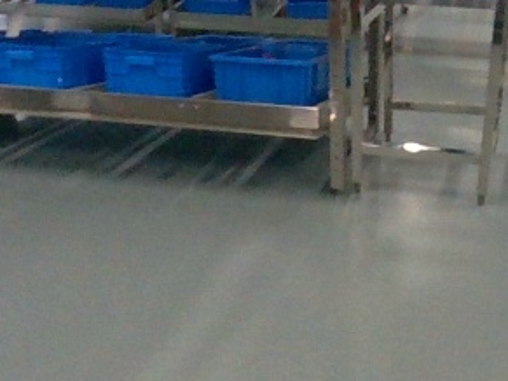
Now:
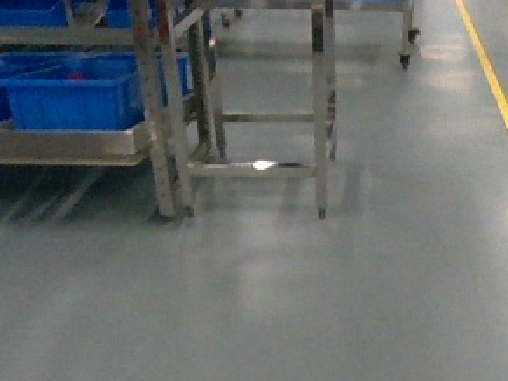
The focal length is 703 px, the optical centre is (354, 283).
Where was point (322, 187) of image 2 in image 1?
[484, 176]
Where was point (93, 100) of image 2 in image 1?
[287, 78]
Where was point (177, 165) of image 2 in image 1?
[351, 142]
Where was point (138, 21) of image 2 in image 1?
[335, 9]
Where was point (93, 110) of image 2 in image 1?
[285, 88]
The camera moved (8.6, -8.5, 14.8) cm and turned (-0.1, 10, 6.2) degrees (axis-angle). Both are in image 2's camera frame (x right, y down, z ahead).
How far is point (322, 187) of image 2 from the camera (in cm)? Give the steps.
In image 1: (484, 176)
Lens distortion: small
Without the rotation = (484, 176) rotated by (0.1, -10, -6.2) degrees = (348, 170)
Disparity in x = 348 - 322 = 26 px
Pixels from centre = 348 - 354 = -6 px
Depth = (focal length * move right - pixels from centre * move ahead) / disparity = (703 * 8.6 - (-6) * 14.8) / 26 = (6045.8 - (-88.8)) / 26 = 6134.6 / 26 = 235.9 cm
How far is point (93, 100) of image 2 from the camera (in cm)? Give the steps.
In image 1: (287, 78)
Lens distortion: small
Without the rotation = (287, 78) rotated by (0.1, -10, -6.2) degrees = (137, 85)
Disparity in x = 137 - 93 = 44 px
Pixels from centre = 137 - 354 = -217 px
Depth = (focal length * move right - pixels from centre * move ahead) / disparity = (703 * 8.6 - (-217) * 14.8) / 44 = (6045.8 - (-3211.6)) / 44 = 9257.4 / 44 = 210.4 cm
